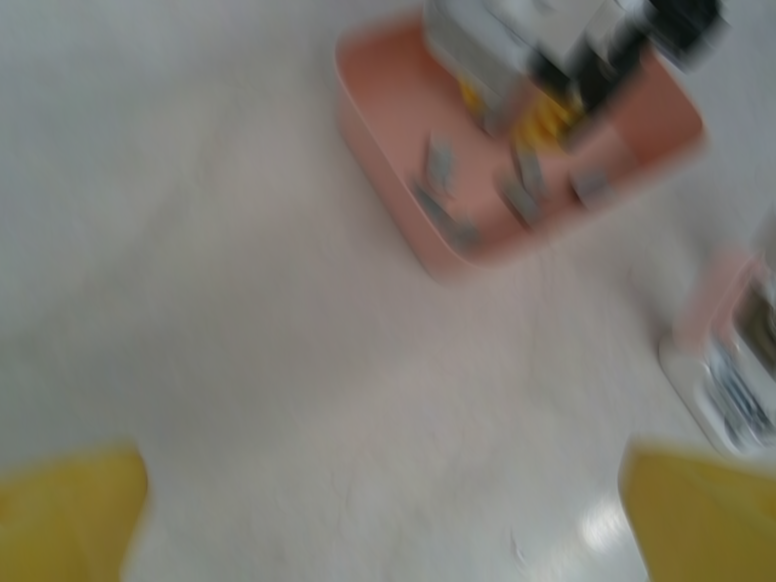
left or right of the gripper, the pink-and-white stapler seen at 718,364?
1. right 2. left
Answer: 1. right
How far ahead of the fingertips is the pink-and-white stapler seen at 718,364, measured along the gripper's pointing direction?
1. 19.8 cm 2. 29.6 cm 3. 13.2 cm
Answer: 3. 13.2 cm
